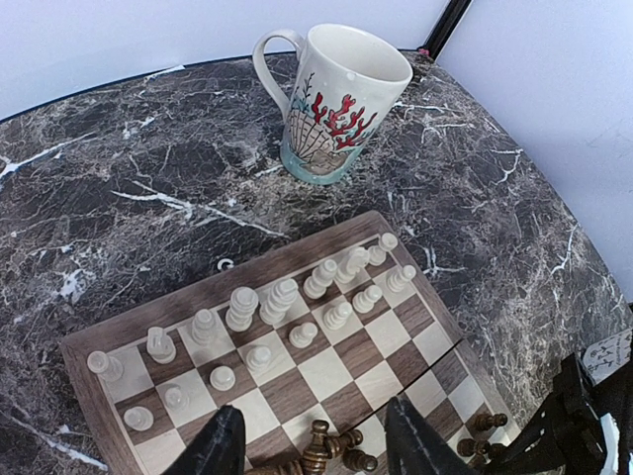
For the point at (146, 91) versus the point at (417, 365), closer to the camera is the point at (417, 365).
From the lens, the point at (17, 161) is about 0.256 metres away.
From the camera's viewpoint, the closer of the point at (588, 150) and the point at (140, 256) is the point at (140, 256).
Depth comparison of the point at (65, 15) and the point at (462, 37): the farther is the point at (462, 37).
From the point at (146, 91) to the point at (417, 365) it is 0.406 metres.
